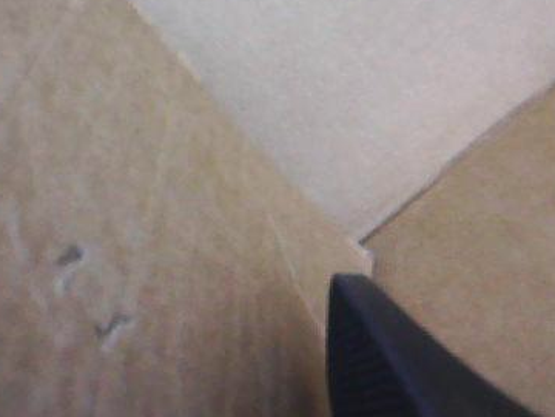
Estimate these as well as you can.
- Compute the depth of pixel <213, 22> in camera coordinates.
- About 168 millimeters
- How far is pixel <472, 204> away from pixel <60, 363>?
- About 124 millimeters
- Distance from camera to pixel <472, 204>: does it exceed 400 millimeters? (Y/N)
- N
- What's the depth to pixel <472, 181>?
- About 187 millimeters
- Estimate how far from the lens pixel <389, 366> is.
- About 93 millimeters
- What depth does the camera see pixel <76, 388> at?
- About 80 millimeters
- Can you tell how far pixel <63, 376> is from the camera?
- About 80 millimeters
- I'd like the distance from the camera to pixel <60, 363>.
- About 80 millimeters
